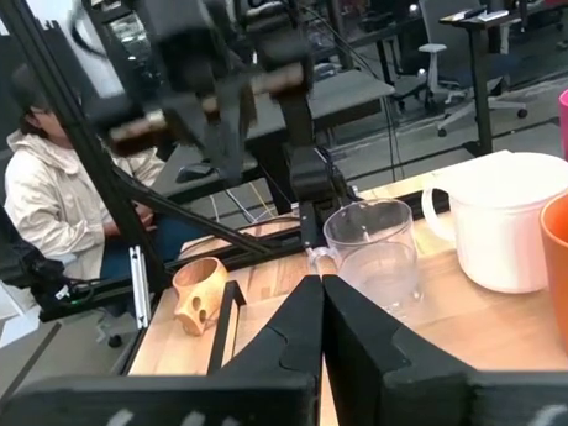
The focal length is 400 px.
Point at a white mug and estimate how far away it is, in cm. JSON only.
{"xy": [503, 189], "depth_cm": 29.7}
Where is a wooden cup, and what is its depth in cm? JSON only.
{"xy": [200, 278], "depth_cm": 73.6}
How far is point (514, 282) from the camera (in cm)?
31.3
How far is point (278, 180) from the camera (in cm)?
121.7
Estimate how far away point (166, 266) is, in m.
0.85
